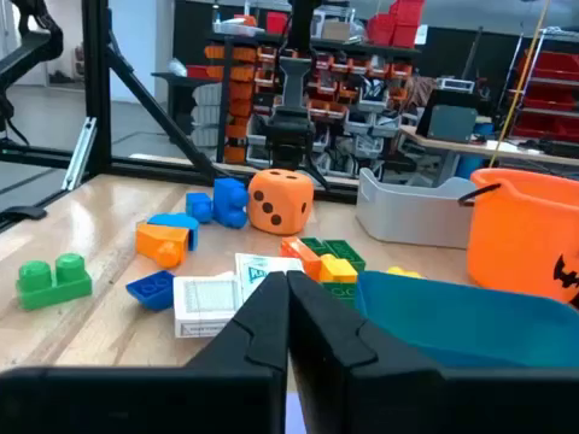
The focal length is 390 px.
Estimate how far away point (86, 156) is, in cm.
70.7
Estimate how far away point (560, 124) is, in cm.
435.3
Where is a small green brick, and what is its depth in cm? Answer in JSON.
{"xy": [317, 246], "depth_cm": 49.7}
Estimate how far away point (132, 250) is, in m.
0.490
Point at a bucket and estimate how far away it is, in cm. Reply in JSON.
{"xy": [550, 221], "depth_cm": 39.1}
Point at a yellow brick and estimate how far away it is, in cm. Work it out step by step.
Position in the image: (338, 271)
Endpoints: (321, 267), (355, 270)
Size in pixels = √((355 - 321)² + (270 - 267)²) = 34 px
Physical size ≈ 3.7 cm
Distance = focal length · physical size / size in pixels = 390 · 3.7 / 34 = 42.4 cm
